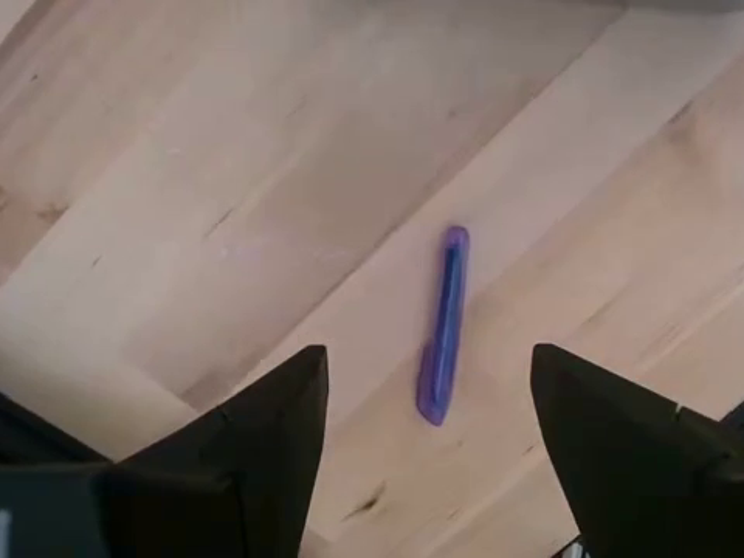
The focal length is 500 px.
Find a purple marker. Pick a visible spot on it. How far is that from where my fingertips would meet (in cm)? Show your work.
Where the fingertips would meet: pixel (435, 371), depth ≈ 11.0 cm
Purple marker: pixel (442, 324), depth ≈ 21.6 cm
Ahead = object depth − fingertip depth = 21.6 − 11.0 = 10.6 cm
Right of the fingertips ≈ 1.3 cm
Down from the fingertips ≈ -0.2 cm
Total distance = √(ahead² + right² + down²) = √(10.6² + 1.3² + (-0.2)²) = 10.7 cm
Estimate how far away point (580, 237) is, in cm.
21.6
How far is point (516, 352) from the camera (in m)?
0.232
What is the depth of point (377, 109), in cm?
18.5
